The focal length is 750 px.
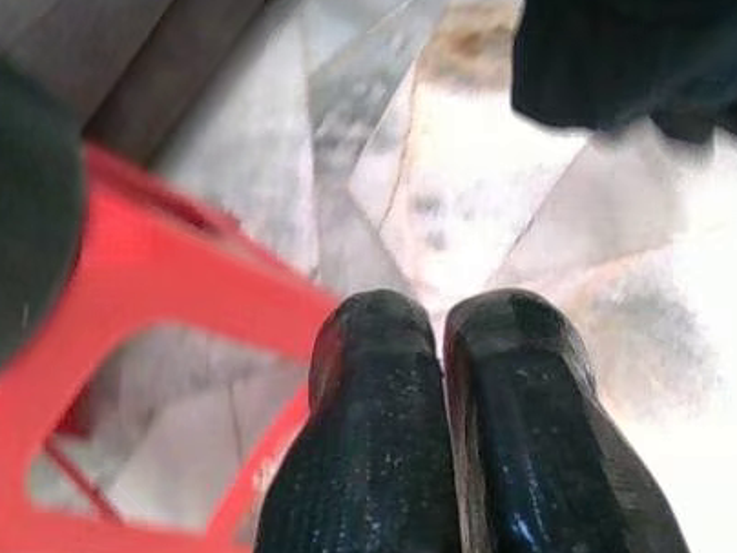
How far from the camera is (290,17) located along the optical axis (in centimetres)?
97.0

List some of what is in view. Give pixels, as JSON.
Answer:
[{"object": "red stool", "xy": [188, 261]}]

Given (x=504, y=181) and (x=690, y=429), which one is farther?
(x=504, y=181)

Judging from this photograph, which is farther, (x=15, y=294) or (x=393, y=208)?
(x=393, y=208)

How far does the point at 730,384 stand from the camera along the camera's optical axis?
664 millimetres

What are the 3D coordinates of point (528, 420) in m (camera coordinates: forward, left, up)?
(0.063, -0.014, -0.012)

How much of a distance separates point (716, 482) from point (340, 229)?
1.543 ft

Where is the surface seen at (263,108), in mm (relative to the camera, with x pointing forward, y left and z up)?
(946, 134, 214)

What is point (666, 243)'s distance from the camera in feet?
2.37

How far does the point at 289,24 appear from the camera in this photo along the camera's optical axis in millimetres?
968

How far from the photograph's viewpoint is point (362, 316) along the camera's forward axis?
8.8 centimetres

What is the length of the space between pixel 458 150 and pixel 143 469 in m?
0.52

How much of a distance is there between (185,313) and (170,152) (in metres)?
0.48

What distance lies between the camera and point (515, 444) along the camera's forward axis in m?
0.06

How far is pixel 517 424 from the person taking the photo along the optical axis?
0.207ft

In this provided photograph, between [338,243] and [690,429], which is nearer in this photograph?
[690,429]

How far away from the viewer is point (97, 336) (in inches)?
19.48

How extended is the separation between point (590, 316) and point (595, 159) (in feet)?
0.57
